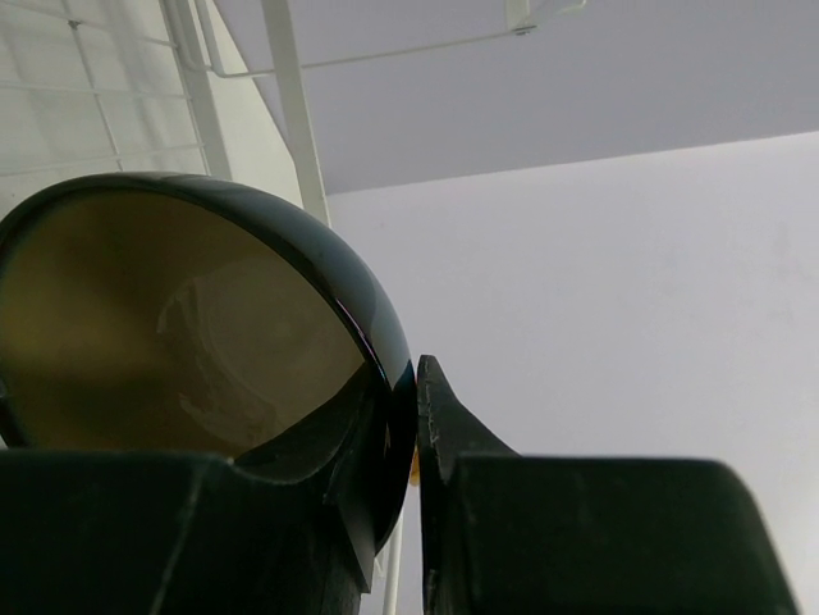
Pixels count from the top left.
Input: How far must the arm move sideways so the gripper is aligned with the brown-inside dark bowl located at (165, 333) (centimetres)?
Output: 7.5 cm to the left
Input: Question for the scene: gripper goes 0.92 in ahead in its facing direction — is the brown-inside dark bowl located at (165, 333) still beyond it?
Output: nope
